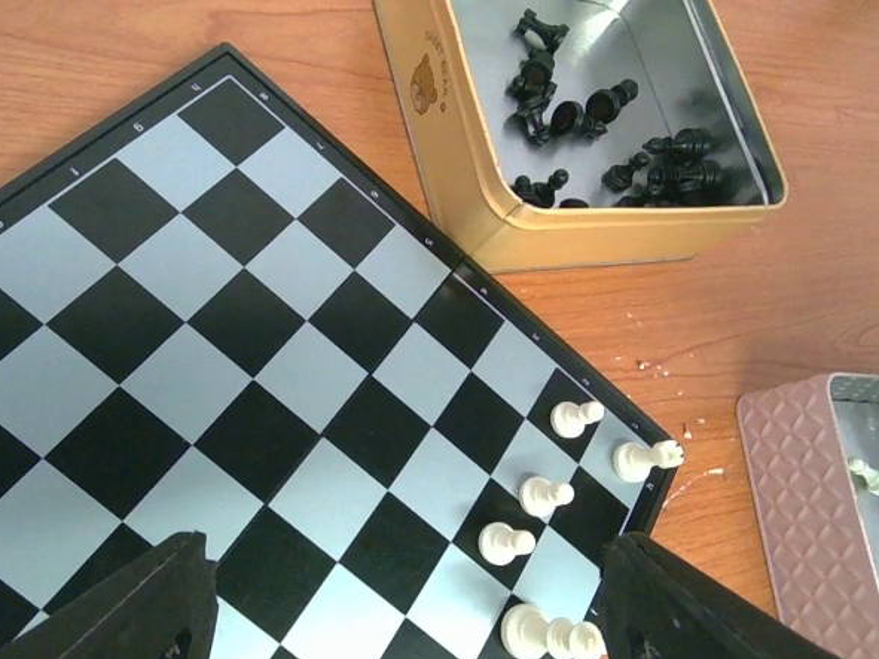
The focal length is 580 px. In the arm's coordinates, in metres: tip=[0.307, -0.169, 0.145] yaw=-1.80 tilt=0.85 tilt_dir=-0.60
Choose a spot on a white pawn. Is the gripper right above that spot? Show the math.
White pawn: pixel (503, 543)
Where the gripper would land: (279, 570)
Gap right in the image ≈ 0.080 m
Gap up in the image ≈ 0.009 m
Image right, in the arm's axes = (cos(yaw), sin(yaw)) = (cos(-1.80), sin(-1.80)) = (-0.227, -0.974)
Image up, in the arm's axes = (-sin(yaw), cos(yaw)) = (0.974, -0.227)
Move = gap right · image right + gap up · image up = 0.080 · (-0.227, -0.974) + 0.009 · (0.974, -0.227) = (-0.009, -0.080) m
Target = tip + move = (0.307, -0.169) + (-0.009, -0.080) = (0.298, -0.249) m
Length of the move = √((-0.009)² + (-0.080)²) = 0.081 m
Lined up (within 0.02 m)? 0.081 ≥ 0.02, so no
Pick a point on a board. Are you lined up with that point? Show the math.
Board: pixel (200, 328)
Where the gripper would land: (279, 570)
Gap right in the image ≈ -0.036 m
Gap up in the image ≈ 0.083 m
Image right, in the arm's axes = (cos(yaw), sin(yaw)) = (cos(-1.80), sin(-1.80)) = (-0.227, -0.974)
Image up, in the arm's axes = (-sin(yaw), cos(yaw)) = (0.974, -0.227)
Move = gap right · image right + gap up · image up = -0.036 · (-0.227, -0.974) + 0.083 · (0.974, -0.227) = (0.089, 0.016) m
Target = tip + move = (0.307, -0.169) + (0.089, 0.016) = (0.396, -0.153) m
Length of the move = √(0.089² + 0.016²) = 0.090 m
Lined up (within 0.02 m)? 0.090 ≥ 0.02, so no
